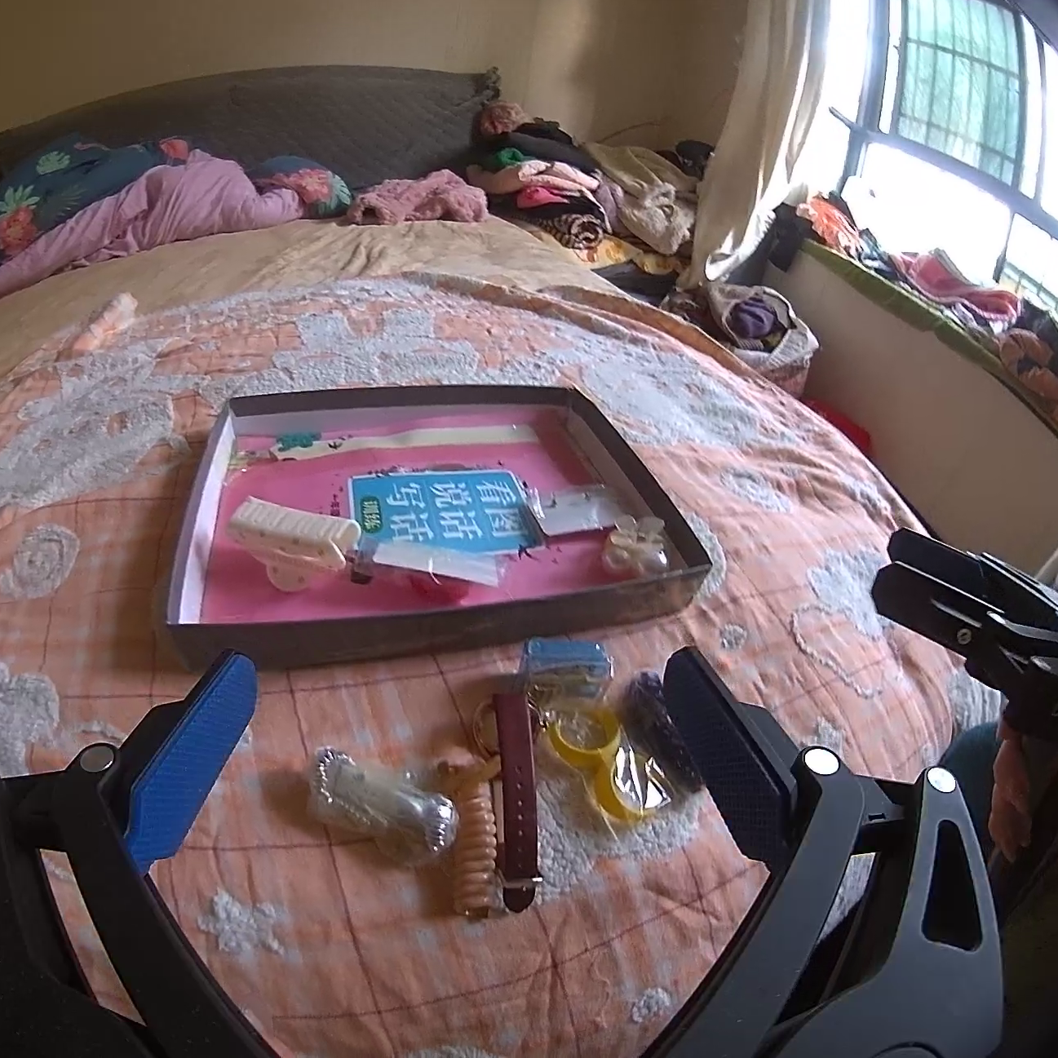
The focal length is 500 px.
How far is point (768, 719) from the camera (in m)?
0.075
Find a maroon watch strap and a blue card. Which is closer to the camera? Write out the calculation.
Maroon watch strap: pixel (519, 842), depth ~ 17.0 cm
Blue card: pixel (468, 511), depth ~ 34.1 cm
Comparison: 17.0 < 34.1
Closer to the camera: maroon watch strap
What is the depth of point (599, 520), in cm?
33.3
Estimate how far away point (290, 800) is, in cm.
19.0
